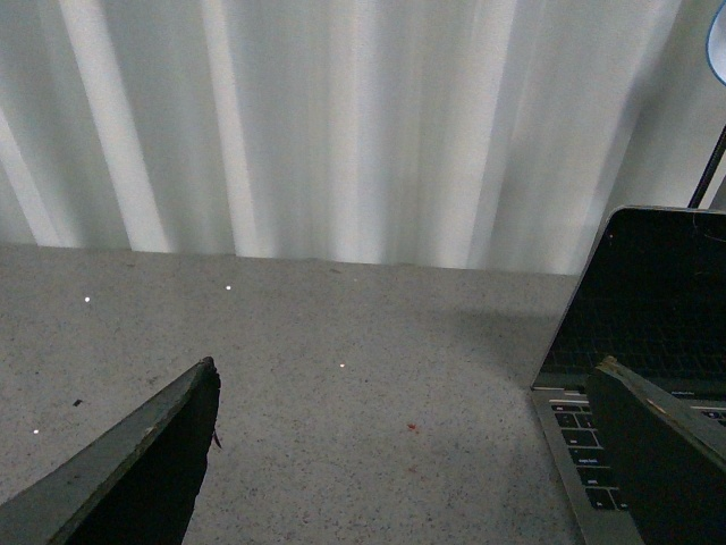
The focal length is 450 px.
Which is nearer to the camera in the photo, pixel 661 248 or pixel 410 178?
pixel 661 248

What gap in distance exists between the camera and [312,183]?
607 millimetres

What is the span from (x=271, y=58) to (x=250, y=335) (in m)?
0.321

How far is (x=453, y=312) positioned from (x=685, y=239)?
0.905 feet

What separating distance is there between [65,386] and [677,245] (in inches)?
21.09

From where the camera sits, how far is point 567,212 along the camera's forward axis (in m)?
0.605

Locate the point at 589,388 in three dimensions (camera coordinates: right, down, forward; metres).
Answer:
(0.052, 0.025, 0.102)

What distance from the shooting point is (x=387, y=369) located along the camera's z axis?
0.466m

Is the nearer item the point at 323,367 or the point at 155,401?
the point at 155,401

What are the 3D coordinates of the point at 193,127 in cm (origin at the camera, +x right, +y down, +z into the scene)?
(-21.9, -19.6, 58.2)

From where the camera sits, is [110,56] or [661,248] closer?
[661,248]

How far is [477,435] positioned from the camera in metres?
0.399

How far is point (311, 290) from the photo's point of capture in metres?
0.587

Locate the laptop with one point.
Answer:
(635, 341)

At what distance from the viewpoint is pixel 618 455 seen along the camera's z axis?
0.293 feet

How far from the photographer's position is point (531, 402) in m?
0.436

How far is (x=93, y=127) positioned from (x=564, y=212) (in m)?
0.633

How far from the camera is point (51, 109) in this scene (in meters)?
0.580
